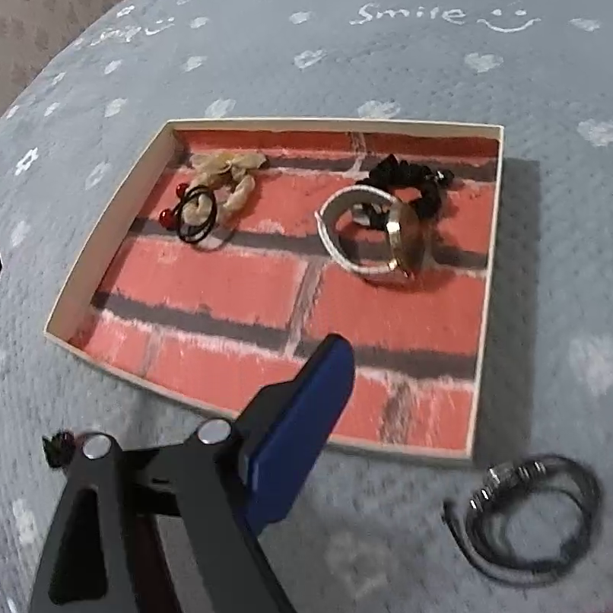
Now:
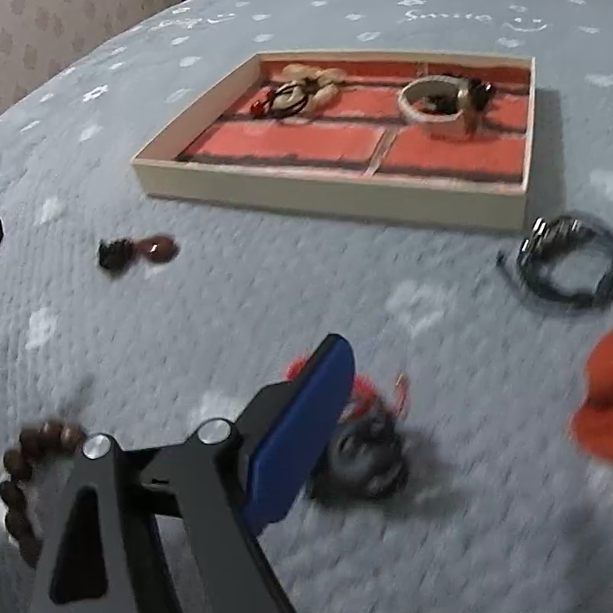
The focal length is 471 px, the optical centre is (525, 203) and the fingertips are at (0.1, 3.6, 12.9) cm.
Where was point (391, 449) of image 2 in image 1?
out of view
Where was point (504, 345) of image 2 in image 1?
out of view
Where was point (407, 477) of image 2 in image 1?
out of view
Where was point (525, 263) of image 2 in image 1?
[475, 519]
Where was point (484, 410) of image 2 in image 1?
out of view
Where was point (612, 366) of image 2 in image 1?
out of view
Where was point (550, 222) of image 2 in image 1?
[507, 470]
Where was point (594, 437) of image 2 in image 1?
out of view
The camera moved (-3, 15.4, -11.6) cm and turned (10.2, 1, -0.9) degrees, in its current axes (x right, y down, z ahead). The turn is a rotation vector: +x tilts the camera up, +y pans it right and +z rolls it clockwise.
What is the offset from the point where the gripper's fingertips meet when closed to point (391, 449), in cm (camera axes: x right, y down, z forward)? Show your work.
Match in image 1: out of view, so can't triangulate
Estimated depth: about 15.6 cm
Right of the camera: about -5.1 cm
Down from the camera: about 9.3 cm
From the fingertips = (right, down, depth) - fingertips = (-5.1, 9.3, 15.6) - (0.1, 3.6, 12.9) = (-5.2, 5.7, 2.7) cm
Between the fingers? no
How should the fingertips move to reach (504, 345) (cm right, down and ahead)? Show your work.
Match in image 1: out of view, so can't triangulate
Estimated depth: about 23.8 cm
Right of the camera: about -1.1 cm
Down from the camera: about 7.4 cm
From the fingertips = (right, down, depth) - fingertips = (-1.1, 7.4, 23.8) - (0.1, 3.6, 12.9) = (-1.2, 3.8, 10.9) cm
Between the fingers? no
